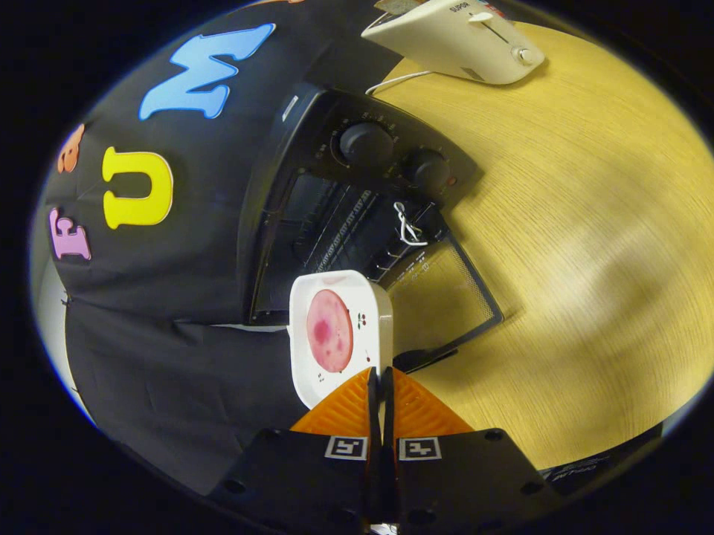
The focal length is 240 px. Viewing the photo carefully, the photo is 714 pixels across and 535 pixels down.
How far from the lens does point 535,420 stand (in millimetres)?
115

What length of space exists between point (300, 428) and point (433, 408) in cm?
6.0

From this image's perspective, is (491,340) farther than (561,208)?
Yes

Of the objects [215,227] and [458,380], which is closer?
[458,380]

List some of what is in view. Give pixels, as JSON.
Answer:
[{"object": "toaster oven", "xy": [352, 200]}, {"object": "square white plate", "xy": [375, 301]}]

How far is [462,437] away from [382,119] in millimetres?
201

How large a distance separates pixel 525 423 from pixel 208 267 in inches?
35.33

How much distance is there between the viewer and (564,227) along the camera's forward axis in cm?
13.5

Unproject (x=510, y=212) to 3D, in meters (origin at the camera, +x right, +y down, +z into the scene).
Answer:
(0.140, -0.061, 0.183)

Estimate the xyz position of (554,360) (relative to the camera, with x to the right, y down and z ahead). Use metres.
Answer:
(0.150, 0.084, 0.123)

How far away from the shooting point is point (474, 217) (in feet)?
0.719

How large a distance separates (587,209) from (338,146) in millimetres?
200

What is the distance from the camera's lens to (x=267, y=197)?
0.552 ft

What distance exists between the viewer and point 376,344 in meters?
0.138

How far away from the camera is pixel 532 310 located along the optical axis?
0.152 meters

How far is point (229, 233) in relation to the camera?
660 mm

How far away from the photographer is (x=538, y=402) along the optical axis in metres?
0.121

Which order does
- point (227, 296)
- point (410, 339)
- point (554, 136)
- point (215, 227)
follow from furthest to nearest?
point (227, 296)
point (215, 227)
point (410, 339)
point (554, 136)
